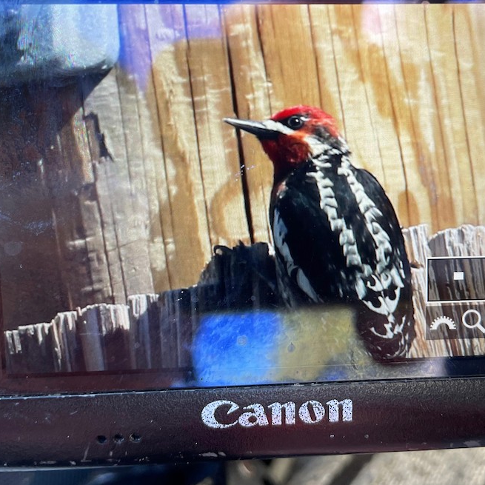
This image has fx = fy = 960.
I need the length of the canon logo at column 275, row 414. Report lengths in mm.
18 millimeters
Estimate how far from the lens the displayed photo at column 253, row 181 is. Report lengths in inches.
4.2 inches
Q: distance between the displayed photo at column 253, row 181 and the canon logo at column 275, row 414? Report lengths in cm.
2.7 centimeters
